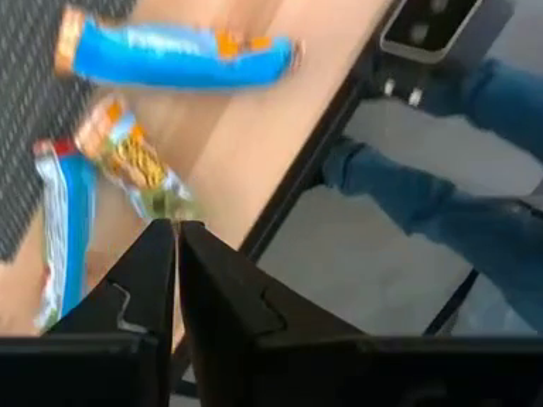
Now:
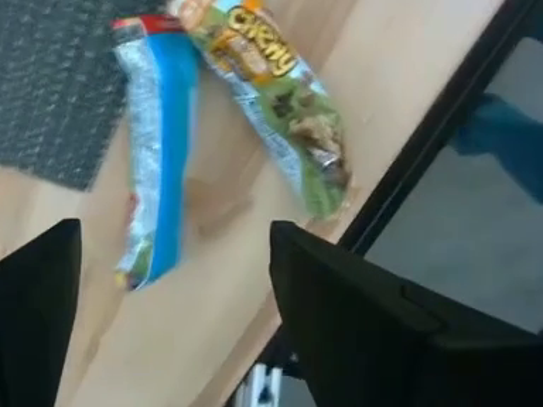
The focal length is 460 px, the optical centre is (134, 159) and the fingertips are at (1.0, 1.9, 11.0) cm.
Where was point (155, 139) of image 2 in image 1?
[63, 229]
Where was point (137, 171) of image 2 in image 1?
[50, 250]
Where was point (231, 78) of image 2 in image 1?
[121, 185]
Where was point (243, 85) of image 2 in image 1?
[130, 190]
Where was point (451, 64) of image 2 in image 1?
[283, 168]
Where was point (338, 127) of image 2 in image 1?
[201, 217]
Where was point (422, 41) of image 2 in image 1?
[261, 154]
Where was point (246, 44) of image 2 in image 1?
[131, 165]
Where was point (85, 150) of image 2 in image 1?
[8, 232]
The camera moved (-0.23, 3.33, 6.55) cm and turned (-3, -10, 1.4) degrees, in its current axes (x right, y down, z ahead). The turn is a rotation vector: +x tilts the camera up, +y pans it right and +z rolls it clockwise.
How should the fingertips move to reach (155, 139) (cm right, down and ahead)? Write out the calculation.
Match in image 1: (63, 229)
Lens distortion: small
Corrected for the turn = (63, 229) rotated by (3, 10, -1.4) degrees = (145, 205)
Parallax in y = 205 - 139 = 66 px
Pixels from centre = 205 - 159 = 46 px
Depth = (focal length * move down - pixels from centre * move ahead) / parallax = (460 * 3.33 - 46 * 6.55) / 66 = (1531.8 - 301.3) / 66 = 1230.5 / 66 = 18.6 cm
Right of the camera = (x - centre x) * depth / focal length = (155 - 134) * 18.6 / 460 = 0.8 cm
Down from the camera = (y - centre y) * depth / focal length = (139 - 159) * 18.6 / 460 = -0.8 cm
From the fingertips = (right, down, depth) - fingertips = (0.8, -0.8, 18.6) - (1.0, 1.9, 11.0) = (-0.2, -2.7, 7.6) cm
Would closing now pinch that exact spot? no
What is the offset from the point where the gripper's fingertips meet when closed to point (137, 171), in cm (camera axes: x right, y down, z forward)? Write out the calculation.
Match in image 1: (50, 250)
Lens distortion: small
Corrected for the turn = (50, 250) rotated by (3, 10, -1.4) degrees = (133, 225)
Parallax in y = 225 - 171 = 54 px
Pixels from centre = 225 - 159 = 66 px
Depth = (focal length * move down - pixels from centre * move ahead) / parallax = (460 * 3.33 - 66 * 6.55) / 54 = (1531.8 - 432.3) / 54 = 1099.5 / 54 = 20.4 cm
Right of the camera = (x - centre x) * depth / focal length = (137 - 134) * 20.4 / 460 = 0.1 cm
Down from the camera = (y - centre y) * depth / focal length = (171 - 159) * 20.4 / 460 = 0.5 cm
From the fingertips = (right, down, depth) - fingertips = (0.1, 0.5, 20.4) - (1.0, 1.9, 11.0) = (-0.9, -1.4, 9.4) cm
Would closing now pinch that exact spot? no
